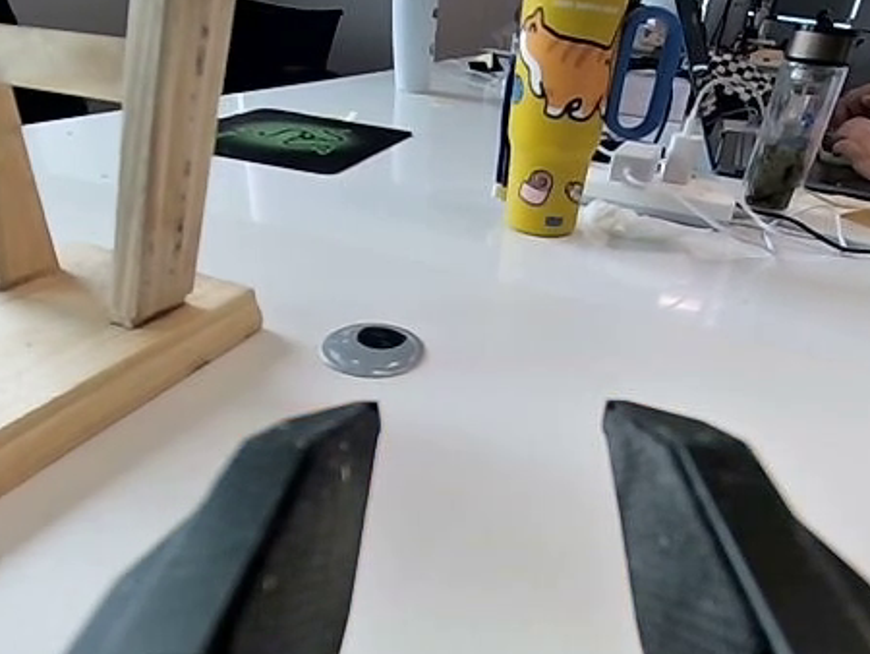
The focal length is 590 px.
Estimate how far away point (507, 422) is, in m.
0.30
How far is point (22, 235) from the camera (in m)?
0.30
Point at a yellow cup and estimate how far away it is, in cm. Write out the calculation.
Position in the image: (567, 91)
Opposite edges: (510, 89), (665, 111)
Size in pixels = sqrt((665 - 510)^2 + (111 - 89)^2) = 157 px
Actual size ≈ 13.6 cm
Depth = focal length * actual size / size in pixels = 590 * 13.6 / 157 = 51.1 cm
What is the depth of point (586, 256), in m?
0.52
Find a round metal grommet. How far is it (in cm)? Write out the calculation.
Position in the image: (364, 351)
Opposite edges: (321, 351), (424, 351)
Size in pixels = 424 - 321 = 103 px
Actual size ≈ 5.8 cm
Depth = focal length * actual size / size in pixels = 590 * 5.8 / 103 = 33.2 cm
